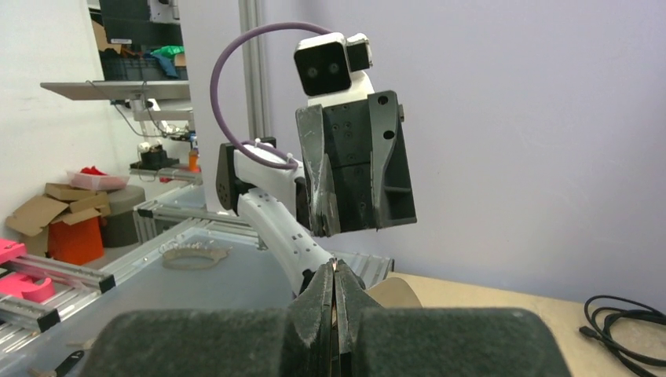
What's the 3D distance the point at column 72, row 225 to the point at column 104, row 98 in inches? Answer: 57.3 inches
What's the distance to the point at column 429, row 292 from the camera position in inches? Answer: 26.4 inches
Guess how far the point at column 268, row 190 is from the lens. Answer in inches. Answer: 19.7 inches
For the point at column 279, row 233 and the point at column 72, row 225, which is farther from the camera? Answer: the point at column 72, row 225
